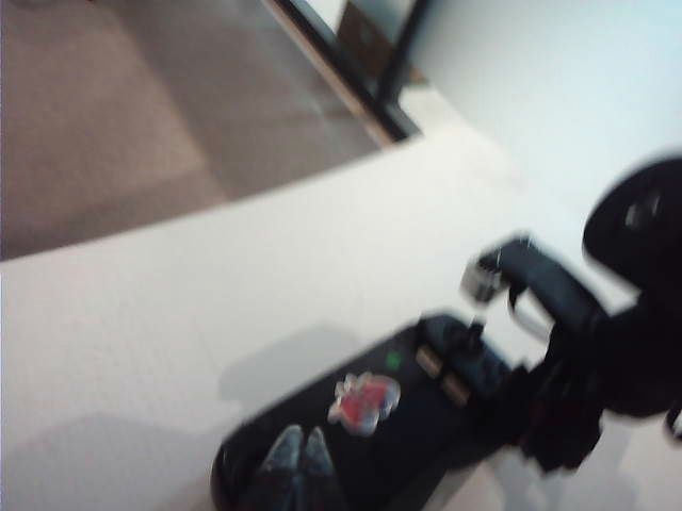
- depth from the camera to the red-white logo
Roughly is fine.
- 317 mm
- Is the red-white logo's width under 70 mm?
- Yes
